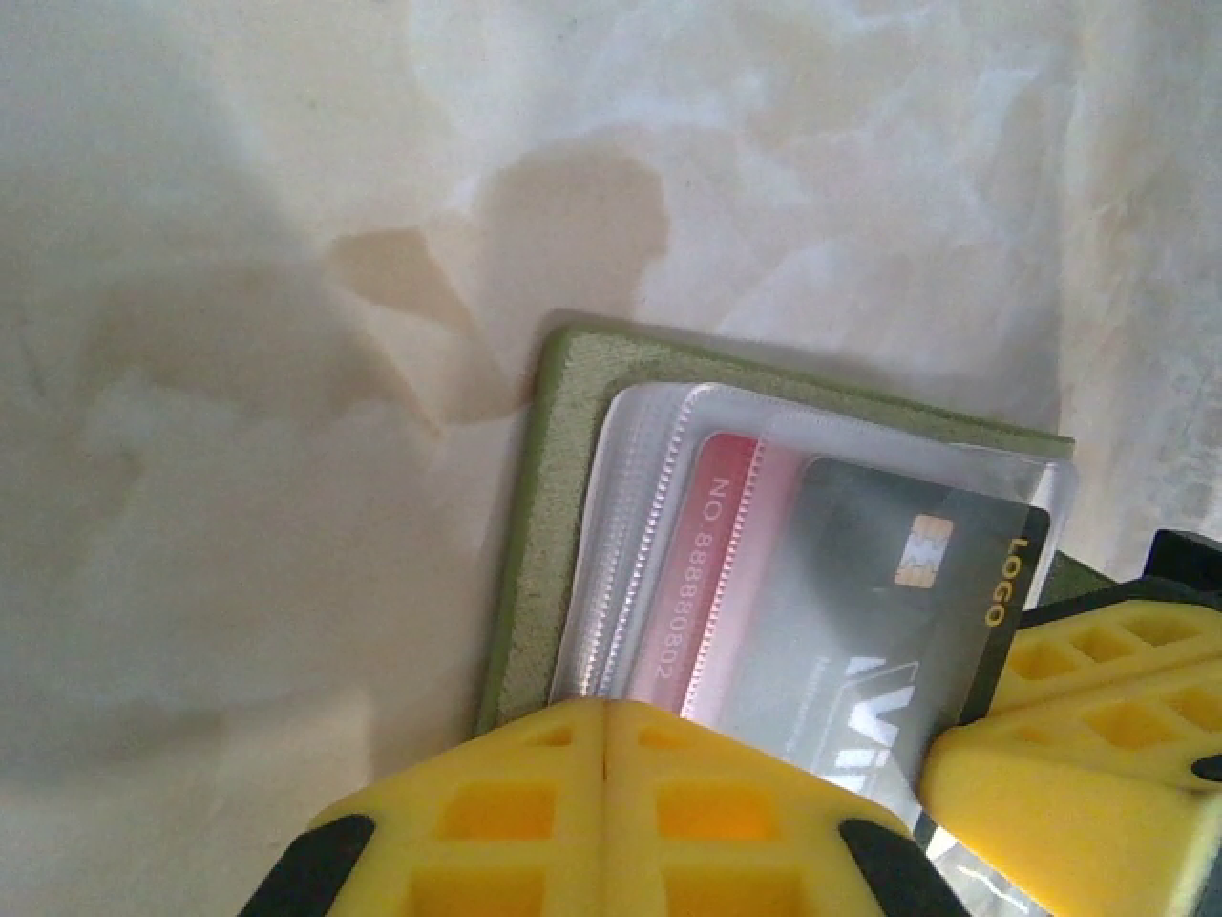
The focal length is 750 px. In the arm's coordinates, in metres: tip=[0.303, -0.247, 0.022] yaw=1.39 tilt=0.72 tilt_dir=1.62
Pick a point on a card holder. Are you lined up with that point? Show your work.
Card holder: at (526, 516)
Spot straight below the gripper: (566, 710)
Error right in the picture ~ -0.006 m
Error up in the picture ~ 0.029 m
Picture right, in the arm's axes = (cos(yaw), sin(yaw)) = (cos(1.39), sin(1.39)) = (0.180, 0.984)
Picture up, in the arm's axes = (-sin(yaw), cos(yaw)) = (-0.984, 0.180)
Move = error right * picture right + error up * picture up = -0.006 * (0.180, 0.984) + 0.029 * (-0.984, 0.180) = (-0.030, -0.001) m
Goal = tip + move = (0.303, -0.247) + (-0.030, -0.001) = (0.273, -0.248) m
Distance to move = sqrt((-0.030)**2 + (-0.001)**2) = 0.030 m
Lined up (within 0.02 m)? 0.030 >= 0.02, so no
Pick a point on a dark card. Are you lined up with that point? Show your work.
Dark card: at (860, 574)
Spot straight below the gripper: (566, 710)
Error right in the picture ~ 0.039 m
Error up in the picture ~ 0.014 m
Picture right, in the arm's axes = (cos(yaw), sin(yaw)) = (cos(1.39), sin(1.39)) = (0.180, 0.984)
Picture up, in the arm's axes = (-sin(yaw), cos(yaw)) = (-0.984, 0.180)
Move = error right * picture right + error up * picture up = 0.039 * (0.180, 0.984) + 0.014 * (-0.984, 0.180) = (-0.007, 0.041) m
Goal = tip + move = (0.303, -0.247) + (-0.007, 0.041) = (0.296, -0.206) m
Distance to move = sqrt((-0.007)**2 + 0.041**2) = 0.042 m
Lined up (within 0.02 m)? 0.042 >= 0.02, so no
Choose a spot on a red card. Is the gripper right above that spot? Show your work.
Red card: at (711, 516)
Spot straight below the gripper: (566, 710)
Error right in the picture ~ 0.014 m
Error up in the picture ~ 0.027 m
Picture right, in the arm's axes = (cos(yaw), sin(yaw)) = (cos(1.39), sin(1.39)) = (0.180, 0.984)
Picture up, in the arm's axes = (-sin(yaw), cos(yaw)) = (-0.984, 0.180)
Move = error right * picture right + error up * picture up = 0.014 * (0.180, 0.984) + 0.027 * (-0.984, 0.180) = (-0.024, 0.019) m
Goal = tip + move = (0.303, -0.247) + (-0.024, 0.019) = (0.279, -0.228) m
Distance to move = sqrt((-0.024)**2 + 0.019**2) = 0.031 m
Lined up (within 0.02 m)? 0.031 >= 0.02, so no
